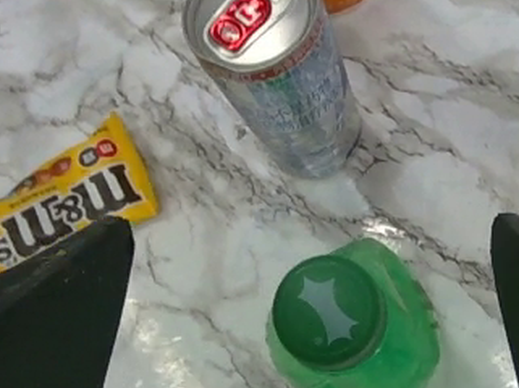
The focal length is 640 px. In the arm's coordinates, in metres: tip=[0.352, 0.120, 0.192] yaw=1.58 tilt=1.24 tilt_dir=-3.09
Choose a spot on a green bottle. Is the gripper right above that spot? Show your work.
Green bottle: pixel (353, 328)
Spot straight below the gripper: (319, 246)
Error right in the image ≈ 0.008 m
Error up in the image ≈ -0.020 m
Image right, in the arm's axes = (cos(yaw), sin(yaw)) = (cos(1.58), sin(1.58)) = (-0.009, 1.000)
Image up, in the arm's axes = (-sin(yaw), cos(yaw)) = (-1.000, -0.009)
Move = error right × image right + error up × image up = 0.008 × (-0.009, 1.000) + (-0.020) × (-1.000, -0.009) = (0.020, 0.008) m
New position = tip + move = (0.352, 0.120) + (0.020, 0.008) = (0.372, 0.128) m
Length of the move = √(0.020² + 0.008²) = 0.022 m
Lined up (within 0.02 m)? 0.022 ≥ 0.02, so no
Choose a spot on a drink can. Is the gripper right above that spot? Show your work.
Drink can: pixel (259, 34)
Spot straight below the gripper: (319, 246)
Error right in the image ≈ -0.027 m
Error up in the image ≈ 0.085 m
Image right, in the arm's axes = (cos(yaw), sin(yaw)) = (cos(1.58), sin(1.58)) = (-0.009, 1.000)
Image up, in the arm's axes = (-sin(yaw), cos(yaw)) = (-1.000, -0.009)
Move = error right × image right + error up × image up = -0.027 × (-0.009, 1.000) + 0.085 × (-1.000, -0.009) = (-0.085, -0.028) m
New position = tip + move = (0.352, 0.120) + (-0.085, -0.028) = (0.267, 0.092) m
Length of the move = √((-0.085)² + (-0.028)²) = 0.089 m
Lined up (within 0.02 m)? 0.089 ≥ 0.02, so no
